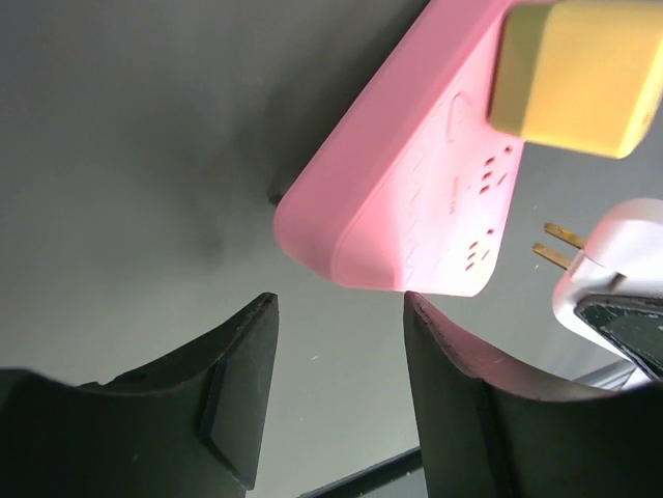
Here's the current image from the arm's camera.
Shifting my gaze from the yellow charger block seen at [578, 85] to the pink power strip in this shot, do my eyes move left or right?

Left

Camera's view: is leftward or rightward the way to push the pink power strip so it ends up touching the yellow charger block seen at [578, 85]?

Rightward

